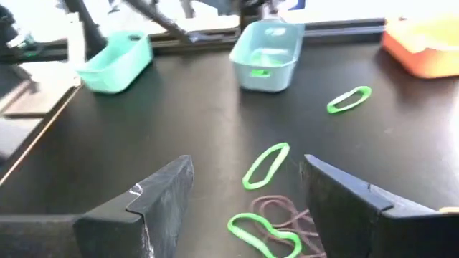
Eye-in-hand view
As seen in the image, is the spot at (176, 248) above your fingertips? No.
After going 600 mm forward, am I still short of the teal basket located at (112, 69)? No
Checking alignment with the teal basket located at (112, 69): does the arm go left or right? My answer: left.
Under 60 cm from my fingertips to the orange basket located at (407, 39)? Yes
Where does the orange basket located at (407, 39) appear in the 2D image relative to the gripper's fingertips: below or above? The orange basket located at (407, 39) appears above the gripper's fingertips in the 2D image.
